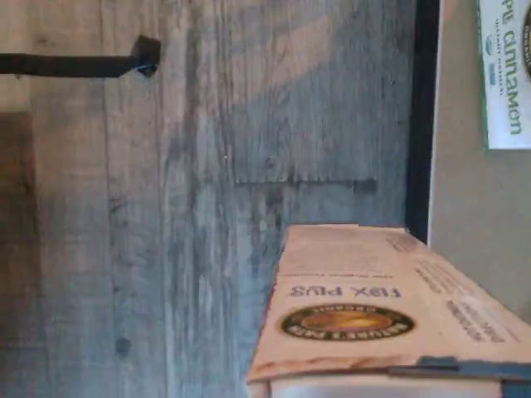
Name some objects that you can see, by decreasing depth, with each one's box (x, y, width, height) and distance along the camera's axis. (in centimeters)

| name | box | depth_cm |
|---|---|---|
| black metal leg | [0, 36, 161, 42] | 45.0 |
| white oatmeal box | [478, 0, 53, 149] | 32.7 |

